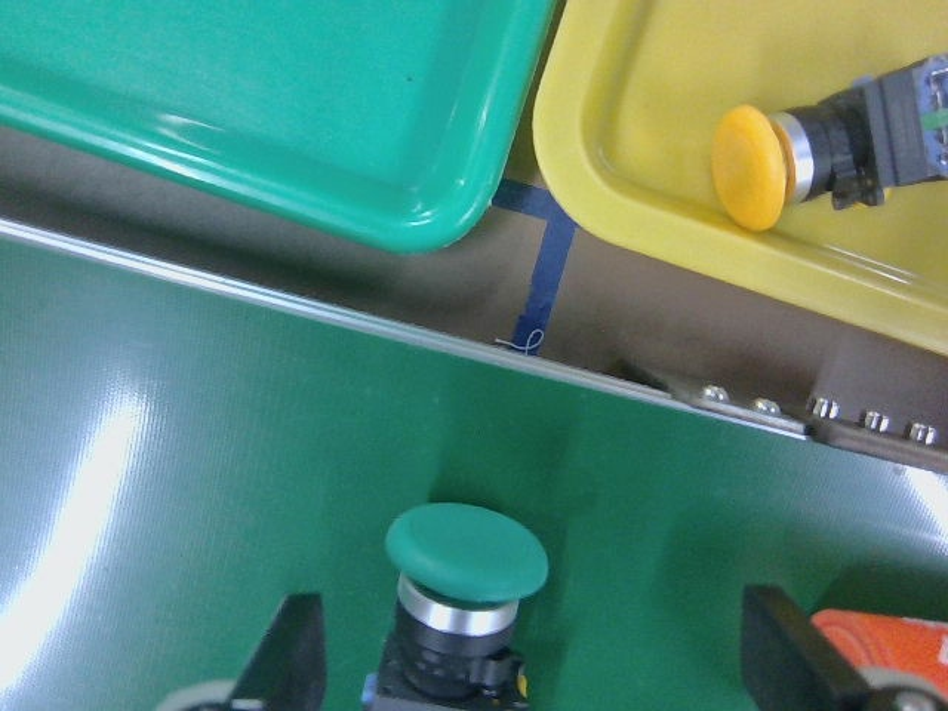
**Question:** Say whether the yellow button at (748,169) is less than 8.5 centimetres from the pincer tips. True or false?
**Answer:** False

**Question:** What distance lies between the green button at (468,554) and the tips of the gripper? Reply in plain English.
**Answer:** Distance from the claw tips to the green button at (468,554) is estimated at 0.7 inches.

